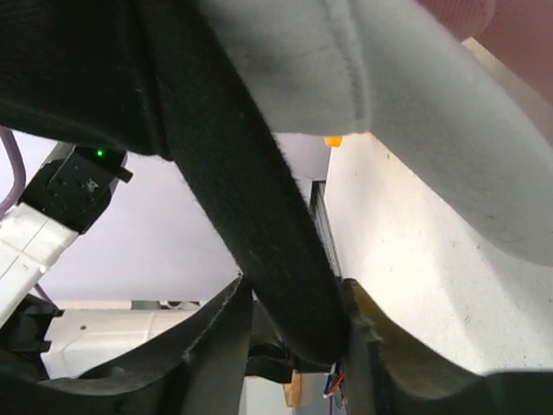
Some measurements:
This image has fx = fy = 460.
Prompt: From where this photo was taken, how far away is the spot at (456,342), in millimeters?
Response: 277

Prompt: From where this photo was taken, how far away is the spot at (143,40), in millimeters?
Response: 88

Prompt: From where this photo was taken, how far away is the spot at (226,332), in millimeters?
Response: 103

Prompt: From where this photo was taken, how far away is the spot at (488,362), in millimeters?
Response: 240

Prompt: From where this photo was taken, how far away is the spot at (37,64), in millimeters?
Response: 91

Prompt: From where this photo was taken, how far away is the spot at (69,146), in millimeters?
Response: 391

